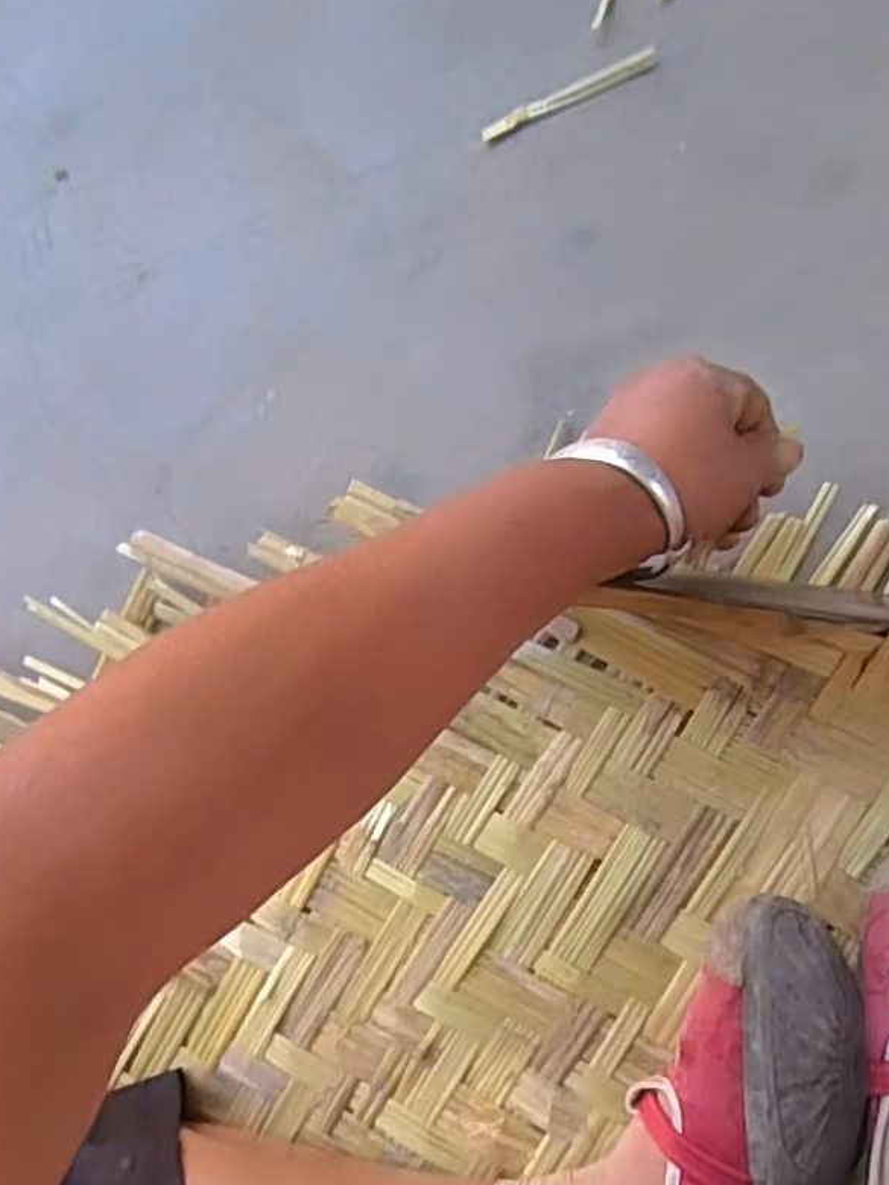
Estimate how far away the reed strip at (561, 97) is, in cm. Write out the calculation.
Opposite edges: (480, 138), (658, 55)
Physical size: about 10.0 cm
Size in the image = sqrt((658 - 480)^2 + (138 - 55)^2) = 196 px
Focal length: about 880 px
Distance from the camera = focal length * physical size / size in the image = 880 * 10.0 / 196 = 44.9 cm
